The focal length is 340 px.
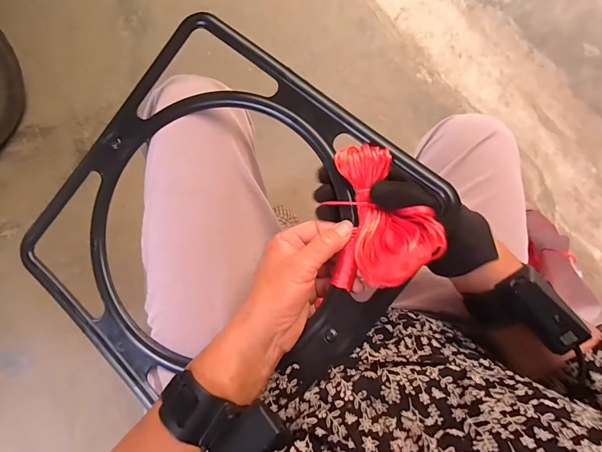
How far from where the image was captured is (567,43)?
96.3 centimetres

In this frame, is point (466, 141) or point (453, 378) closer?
point (453, 378)

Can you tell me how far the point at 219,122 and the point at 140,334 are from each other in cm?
22.3

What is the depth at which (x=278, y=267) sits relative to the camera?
272mm

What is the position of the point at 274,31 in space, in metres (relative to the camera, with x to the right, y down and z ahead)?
(-0.076, -0.544, 0.914)

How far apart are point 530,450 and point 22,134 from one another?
1.136 m

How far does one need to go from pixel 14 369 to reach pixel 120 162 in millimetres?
719

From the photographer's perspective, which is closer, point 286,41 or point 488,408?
point 488,408

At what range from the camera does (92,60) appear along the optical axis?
887mm

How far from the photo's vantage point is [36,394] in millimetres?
724

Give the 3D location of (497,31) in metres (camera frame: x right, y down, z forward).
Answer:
(0.580, -0.577, 0.985)

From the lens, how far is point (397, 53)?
0.942 m

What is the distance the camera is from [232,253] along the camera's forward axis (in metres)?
0.328

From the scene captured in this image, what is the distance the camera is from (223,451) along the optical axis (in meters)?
0.238

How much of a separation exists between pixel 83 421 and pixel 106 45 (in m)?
0.946

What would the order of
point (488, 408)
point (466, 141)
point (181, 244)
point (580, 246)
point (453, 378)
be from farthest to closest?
point (580, 246) > point (466, 141) > point (181, 244) > point (453, 378) > point (488, 408)

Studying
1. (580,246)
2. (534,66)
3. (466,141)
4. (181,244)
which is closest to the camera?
(181,244)

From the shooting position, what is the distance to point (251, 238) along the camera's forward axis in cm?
34.3

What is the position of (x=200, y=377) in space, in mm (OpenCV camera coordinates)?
(-75, 112, 253)

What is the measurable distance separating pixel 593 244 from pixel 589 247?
13mm

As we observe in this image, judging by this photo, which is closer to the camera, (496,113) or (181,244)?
(181,244)

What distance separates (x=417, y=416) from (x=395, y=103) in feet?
2.774

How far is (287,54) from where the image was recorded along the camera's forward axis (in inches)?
35.92
